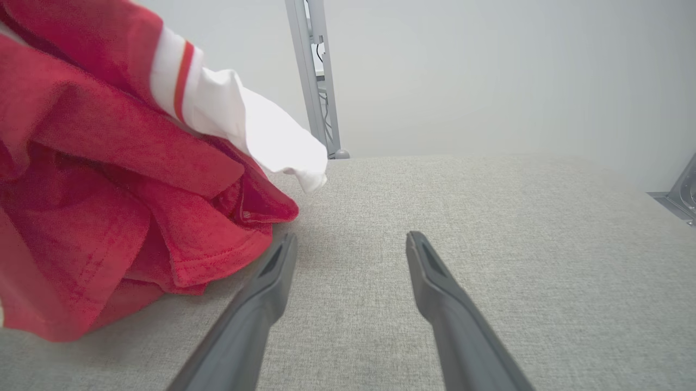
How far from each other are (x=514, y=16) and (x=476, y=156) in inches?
14.07

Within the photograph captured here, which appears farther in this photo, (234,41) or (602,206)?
(234,41)

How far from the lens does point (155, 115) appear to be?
0.393 ft

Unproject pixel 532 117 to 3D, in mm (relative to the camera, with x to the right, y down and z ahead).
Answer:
(429, -231, 610)

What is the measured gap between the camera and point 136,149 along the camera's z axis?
0.12 metres

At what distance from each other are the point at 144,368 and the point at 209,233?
0.304ft

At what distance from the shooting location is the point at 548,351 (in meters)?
0.15

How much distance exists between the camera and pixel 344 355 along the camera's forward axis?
0.16 metres

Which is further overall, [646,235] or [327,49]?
[327,49]

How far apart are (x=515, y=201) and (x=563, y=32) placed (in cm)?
49.6

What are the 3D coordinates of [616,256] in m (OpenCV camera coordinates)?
(0.213, 0.031, 0.204)

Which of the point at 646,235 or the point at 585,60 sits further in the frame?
the point at 585,60

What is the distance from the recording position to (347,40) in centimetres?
55.7

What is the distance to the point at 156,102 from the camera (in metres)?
0.11

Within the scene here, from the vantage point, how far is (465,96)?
59.9cm

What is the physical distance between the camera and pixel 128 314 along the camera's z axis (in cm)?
19.0

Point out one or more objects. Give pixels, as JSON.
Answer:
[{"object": "garment", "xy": [108, 190]}]

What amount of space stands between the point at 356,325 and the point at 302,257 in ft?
0.25
